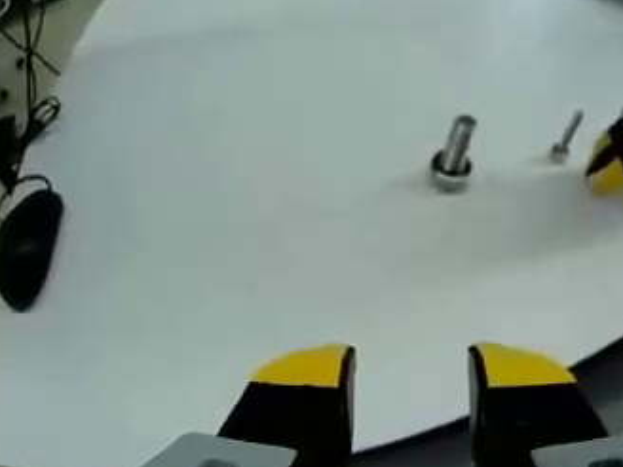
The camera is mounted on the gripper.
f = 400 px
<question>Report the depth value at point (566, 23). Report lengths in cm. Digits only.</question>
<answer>52.8</answer>
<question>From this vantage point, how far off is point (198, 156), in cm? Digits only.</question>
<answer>36.2</answer>
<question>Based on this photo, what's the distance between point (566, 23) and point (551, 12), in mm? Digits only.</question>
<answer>43</answer>
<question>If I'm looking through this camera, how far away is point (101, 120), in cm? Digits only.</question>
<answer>39.6</answer>
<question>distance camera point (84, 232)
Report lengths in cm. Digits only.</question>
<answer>31.8</answer>
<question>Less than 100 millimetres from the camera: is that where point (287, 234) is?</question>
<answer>No.</answer>
